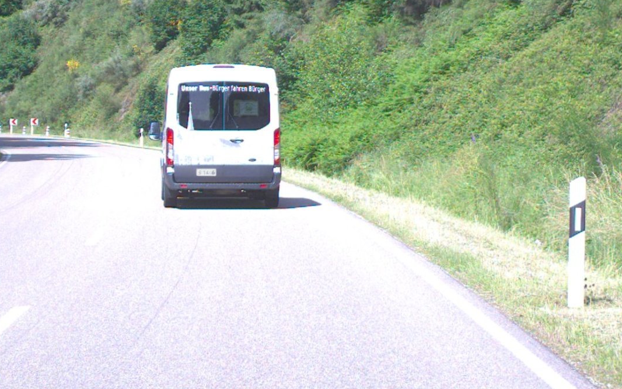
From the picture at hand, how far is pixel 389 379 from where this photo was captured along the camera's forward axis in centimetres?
1188

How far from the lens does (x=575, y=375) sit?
12.1 metres

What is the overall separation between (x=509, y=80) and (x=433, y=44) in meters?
23.5

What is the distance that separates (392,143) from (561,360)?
1749 inches

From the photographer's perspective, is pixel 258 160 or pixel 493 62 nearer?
pixel 258 160

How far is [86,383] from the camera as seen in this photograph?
11609 millimetres

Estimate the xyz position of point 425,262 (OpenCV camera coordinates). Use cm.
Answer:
(121, 71, 2115)

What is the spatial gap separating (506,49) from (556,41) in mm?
7605

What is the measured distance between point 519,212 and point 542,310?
48.0 feet

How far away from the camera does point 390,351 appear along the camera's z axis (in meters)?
13.3

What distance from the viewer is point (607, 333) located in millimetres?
13973

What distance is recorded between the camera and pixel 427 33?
7331 centimetres

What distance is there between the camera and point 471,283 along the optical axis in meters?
18.7

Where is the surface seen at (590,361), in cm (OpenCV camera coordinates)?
(180, 106, 1294)

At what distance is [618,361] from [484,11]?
57214 millimetres

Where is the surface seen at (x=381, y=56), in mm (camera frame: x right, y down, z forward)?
(2483, -4842, 70459)

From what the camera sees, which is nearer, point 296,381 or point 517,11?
point 296,381

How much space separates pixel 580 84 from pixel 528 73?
786cm

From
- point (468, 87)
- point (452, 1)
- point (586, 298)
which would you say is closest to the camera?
point (586, 298)

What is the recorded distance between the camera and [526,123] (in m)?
43.7

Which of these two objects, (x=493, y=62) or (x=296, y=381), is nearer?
(x=296, y=381)

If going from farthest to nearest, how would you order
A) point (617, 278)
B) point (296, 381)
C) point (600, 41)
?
point (600, 41), point (617, 278), point (296, 381)

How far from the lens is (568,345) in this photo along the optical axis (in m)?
13.9
